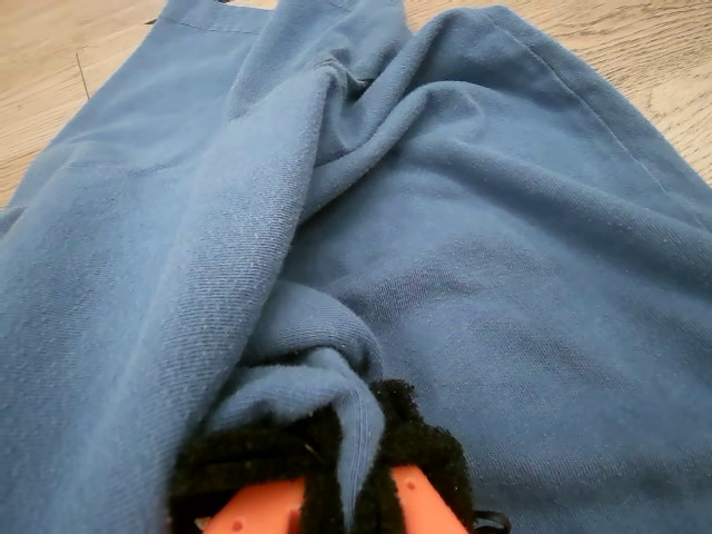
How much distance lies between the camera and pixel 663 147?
142 millimetres

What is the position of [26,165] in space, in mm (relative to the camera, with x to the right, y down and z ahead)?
(-163, -55, 204)

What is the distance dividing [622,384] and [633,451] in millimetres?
18

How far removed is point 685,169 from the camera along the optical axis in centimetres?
13.6

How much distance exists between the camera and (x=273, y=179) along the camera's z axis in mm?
109

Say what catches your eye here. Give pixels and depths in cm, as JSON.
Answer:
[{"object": "T-shirt", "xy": [467, 279], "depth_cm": 13.1}]

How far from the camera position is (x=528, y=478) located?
10.2 centimetres

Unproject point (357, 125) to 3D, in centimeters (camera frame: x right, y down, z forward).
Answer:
(1.4, -5.9, 15.9)

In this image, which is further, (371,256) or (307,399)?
(371,256)

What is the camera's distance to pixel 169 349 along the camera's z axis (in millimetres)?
86

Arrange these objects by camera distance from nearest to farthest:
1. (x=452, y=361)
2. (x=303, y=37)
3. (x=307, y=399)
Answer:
(x=307, y=399), (x=452, y=361), (x=303, y=37)

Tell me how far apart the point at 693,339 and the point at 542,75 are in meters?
0.117

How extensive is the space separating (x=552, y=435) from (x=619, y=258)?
0.065 m

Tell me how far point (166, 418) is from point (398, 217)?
10.5 centimetres

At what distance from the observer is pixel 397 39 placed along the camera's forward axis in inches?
7.18

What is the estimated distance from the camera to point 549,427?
0.352 ft

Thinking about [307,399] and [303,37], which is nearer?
[307,399]

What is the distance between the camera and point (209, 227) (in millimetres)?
101
